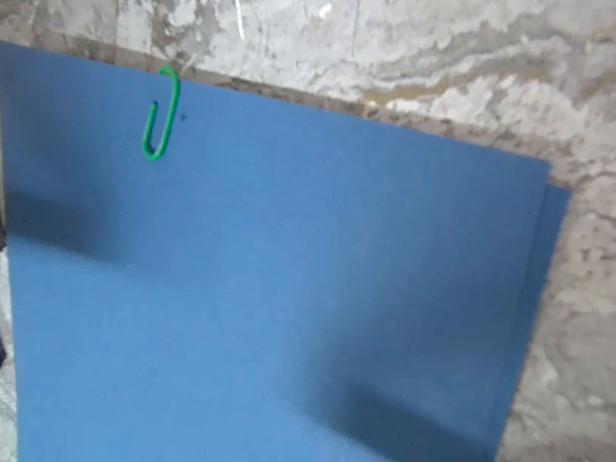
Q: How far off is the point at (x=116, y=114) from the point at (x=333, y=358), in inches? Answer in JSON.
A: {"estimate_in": 3.1}
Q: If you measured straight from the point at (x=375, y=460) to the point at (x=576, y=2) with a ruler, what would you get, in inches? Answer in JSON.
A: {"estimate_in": 3.6}
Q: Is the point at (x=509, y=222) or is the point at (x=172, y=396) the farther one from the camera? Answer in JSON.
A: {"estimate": "point at (x=172, y=396)"}
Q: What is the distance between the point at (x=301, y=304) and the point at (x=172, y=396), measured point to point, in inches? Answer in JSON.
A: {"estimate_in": 2.1}
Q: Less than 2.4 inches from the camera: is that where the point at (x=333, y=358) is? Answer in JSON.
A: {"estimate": false}
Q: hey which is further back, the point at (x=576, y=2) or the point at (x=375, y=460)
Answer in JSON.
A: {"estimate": "point at (x=375, y=460)"}
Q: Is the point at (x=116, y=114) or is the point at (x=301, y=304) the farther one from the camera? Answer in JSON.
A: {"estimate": "point at (x=116, y=114)"}
